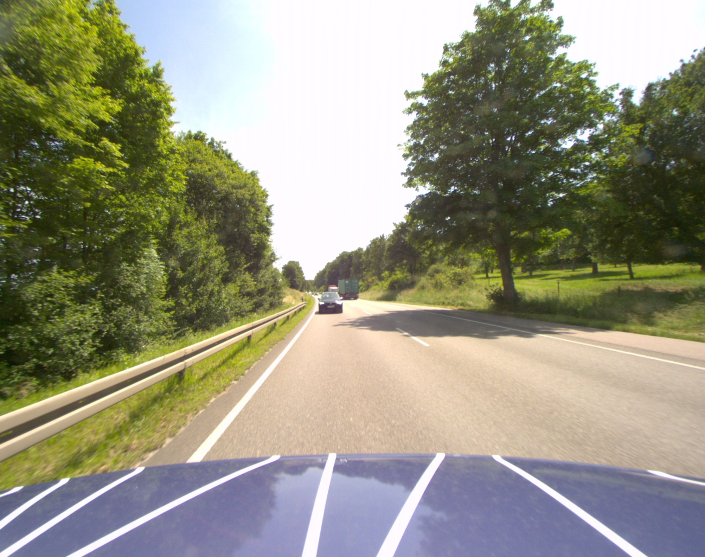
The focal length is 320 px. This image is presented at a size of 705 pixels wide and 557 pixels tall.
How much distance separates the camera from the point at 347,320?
61.3 feet

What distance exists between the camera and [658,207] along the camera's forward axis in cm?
2235

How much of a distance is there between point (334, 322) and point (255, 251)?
7.60 meters

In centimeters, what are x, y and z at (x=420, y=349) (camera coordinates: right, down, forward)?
(188, 200, 904)

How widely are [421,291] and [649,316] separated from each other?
2816 cm

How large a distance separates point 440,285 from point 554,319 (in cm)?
2564

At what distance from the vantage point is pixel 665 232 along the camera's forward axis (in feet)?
67.6

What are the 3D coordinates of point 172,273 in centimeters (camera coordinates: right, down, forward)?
(-701, -20, 1201)

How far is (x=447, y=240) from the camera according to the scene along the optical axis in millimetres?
22287

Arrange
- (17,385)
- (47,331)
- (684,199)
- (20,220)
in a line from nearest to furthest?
(17,385), (47,331), (20,220), (684,199)

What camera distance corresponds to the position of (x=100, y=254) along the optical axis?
346 inches

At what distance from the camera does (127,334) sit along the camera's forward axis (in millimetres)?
8223

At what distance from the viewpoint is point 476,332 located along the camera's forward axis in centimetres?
1226

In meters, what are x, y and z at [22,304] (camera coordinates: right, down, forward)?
(-5.92, 0.46, 5.35)

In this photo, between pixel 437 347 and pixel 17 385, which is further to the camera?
pixel 437 347

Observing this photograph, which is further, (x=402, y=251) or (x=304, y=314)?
(x=402, y=251)

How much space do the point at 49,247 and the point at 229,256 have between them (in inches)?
404

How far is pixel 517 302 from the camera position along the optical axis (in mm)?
20954

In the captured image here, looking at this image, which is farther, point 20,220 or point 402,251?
point 402,251

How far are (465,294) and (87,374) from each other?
98.9ft

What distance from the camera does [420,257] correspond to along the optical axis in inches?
2088

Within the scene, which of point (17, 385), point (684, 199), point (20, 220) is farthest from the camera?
point (684, 199)

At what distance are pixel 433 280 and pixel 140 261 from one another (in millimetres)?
41961
